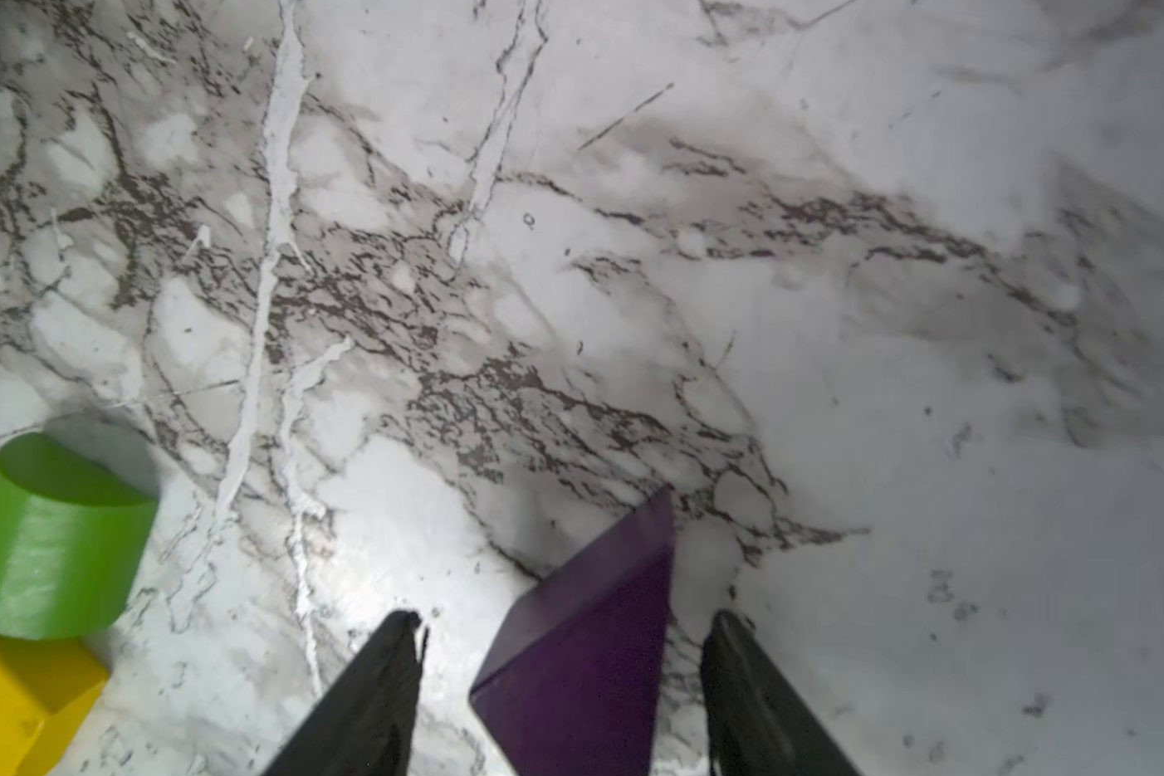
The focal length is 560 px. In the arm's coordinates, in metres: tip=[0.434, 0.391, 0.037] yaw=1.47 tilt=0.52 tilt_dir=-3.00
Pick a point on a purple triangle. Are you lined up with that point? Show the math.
Purple triangle: pixel (569, 675)
Going straight down, the gripper lands at: (568, 654)
Gap right in the picture ≈ 0.003 m
Gap up in the picture ≈ 0.004 m
Picture right, in the arm's axes = (cos(yaw), sin(yaw)) = (cos(1.47), sin(1.47)) = (0.101, 0.995)
Picture up, in the arm's axes = (-sin(yaw), cos(yaw)) = (-0.995, 0.101)
Move = gap right × picture right + gap up × picture up = 0.003 × (0.101, 0.995) + 0.004 × (-0.995, 0.101) = (-0.004, 0.003) m
Goal = tip + move = (0.434, 0.391) + (-0.004, 0.003) = (0.430, 0.394) m
Distance to move = √((-0.004)² + 0.003²) = 0.005 m
Lined up (within 0.02 m)? 0.005 < 0.02, so yes
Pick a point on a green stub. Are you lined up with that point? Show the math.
Green stub: pixel (65, 523)
Going straight down, the gripper lands at: (568, 654)
Gap right in the picture ≈ -0.106 m
Gap up in the picture ≈ 0.014 m
Picture right, in the arm's axes = (cos(yaw), sin(yaw)) = (cos(1.47), sin(1.47)) = (0.101, 0.995)
Picture up, in the arm's axes = (-sin(yaw), cos(yaw)) = (-0.995, 0.101)
Move = gap right × picture right + gap up × picture up = -0.106 × (0.101, 0.995) + 0.014 × (-0.995, 0.101) = (-0.025, -0.104) m
Goal = tip + move = (0.434, 0.391) + (-0.025, -0.104) = (0.409, 0.287) m
Distance to move = √((-0.025)² + (-0.104)²) = 0.107 m
Lined up (within 0.02 m)? 0.107 ≥ 0.02, so no
